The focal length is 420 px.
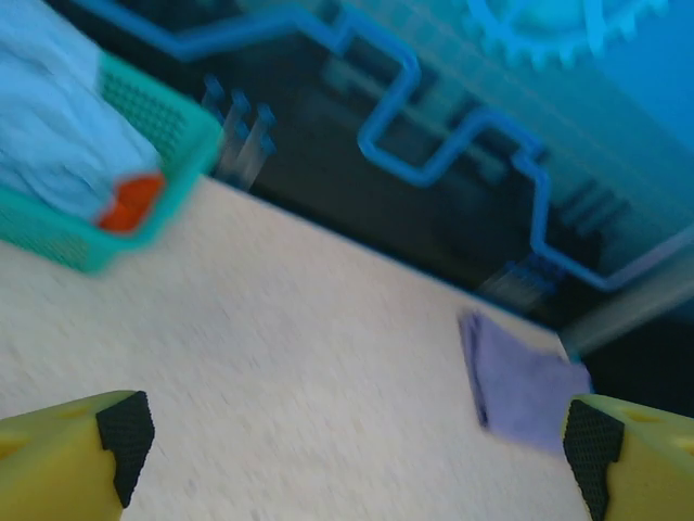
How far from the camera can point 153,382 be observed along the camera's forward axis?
398 mm

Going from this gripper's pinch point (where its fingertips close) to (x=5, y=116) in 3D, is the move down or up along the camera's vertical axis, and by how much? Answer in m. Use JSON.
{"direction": "up", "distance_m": 0.169}

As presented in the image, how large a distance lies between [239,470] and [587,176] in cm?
63.3

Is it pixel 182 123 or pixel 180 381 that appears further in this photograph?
pixel 182 123

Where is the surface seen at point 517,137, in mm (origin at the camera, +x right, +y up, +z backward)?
(246, 177, -606)

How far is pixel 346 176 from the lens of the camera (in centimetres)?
64.5

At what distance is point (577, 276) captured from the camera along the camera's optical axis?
2.659 ft

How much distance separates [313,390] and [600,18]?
1.828ft

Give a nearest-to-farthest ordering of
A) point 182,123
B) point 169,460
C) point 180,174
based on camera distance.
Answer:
point 169,460 → point 180,174 → point 182,123

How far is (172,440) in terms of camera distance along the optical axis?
0.376 meters

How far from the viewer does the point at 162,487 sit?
0.349 meters

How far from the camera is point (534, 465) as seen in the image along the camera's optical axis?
614 mm

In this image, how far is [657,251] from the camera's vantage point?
2.520ft

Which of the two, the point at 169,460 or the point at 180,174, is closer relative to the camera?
the point at 169,460

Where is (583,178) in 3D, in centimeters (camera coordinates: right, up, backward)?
(37.1, 12.7, -65.6)

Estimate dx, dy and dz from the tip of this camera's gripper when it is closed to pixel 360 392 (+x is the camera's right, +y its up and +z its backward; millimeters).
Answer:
(16, -130, -432)

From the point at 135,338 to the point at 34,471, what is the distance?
39.1 cm

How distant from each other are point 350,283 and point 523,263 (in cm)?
35.0

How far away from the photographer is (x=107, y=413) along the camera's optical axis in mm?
80

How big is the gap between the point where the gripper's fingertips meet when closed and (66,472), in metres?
0.053

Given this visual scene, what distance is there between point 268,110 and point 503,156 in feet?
1.143

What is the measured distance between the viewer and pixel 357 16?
1.623ft

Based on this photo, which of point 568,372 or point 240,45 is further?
point 568,372

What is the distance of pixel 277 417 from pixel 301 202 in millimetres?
347

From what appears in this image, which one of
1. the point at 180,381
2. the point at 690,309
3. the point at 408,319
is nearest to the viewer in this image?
the point at 180,381

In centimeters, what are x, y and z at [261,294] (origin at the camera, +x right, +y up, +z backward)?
(-10.8, -4.4, -53.6)

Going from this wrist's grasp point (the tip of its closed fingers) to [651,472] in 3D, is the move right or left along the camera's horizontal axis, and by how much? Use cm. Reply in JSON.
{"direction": "right", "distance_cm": 4.7}
